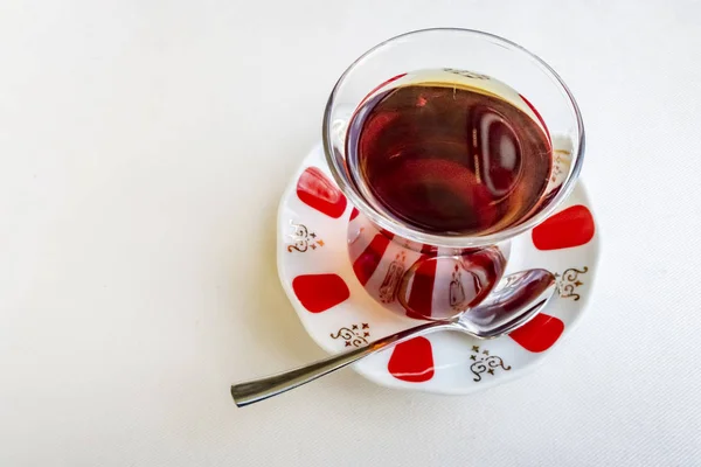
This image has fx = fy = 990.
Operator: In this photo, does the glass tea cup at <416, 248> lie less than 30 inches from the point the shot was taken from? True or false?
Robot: true
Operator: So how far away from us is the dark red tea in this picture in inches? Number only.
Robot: 11.6
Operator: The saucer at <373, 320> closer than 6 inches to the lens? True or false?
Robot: false
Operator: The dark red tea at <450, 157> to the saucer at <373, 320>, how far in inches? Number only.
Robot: 2.1
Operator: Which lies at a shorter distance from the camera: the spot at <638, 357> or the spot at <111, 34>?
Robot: spot at <638, 357>
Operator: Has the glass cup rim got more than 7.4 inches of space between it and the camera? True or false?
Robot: true
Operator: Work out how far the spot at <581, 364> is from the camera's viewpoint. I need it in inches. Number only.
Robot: 11.5
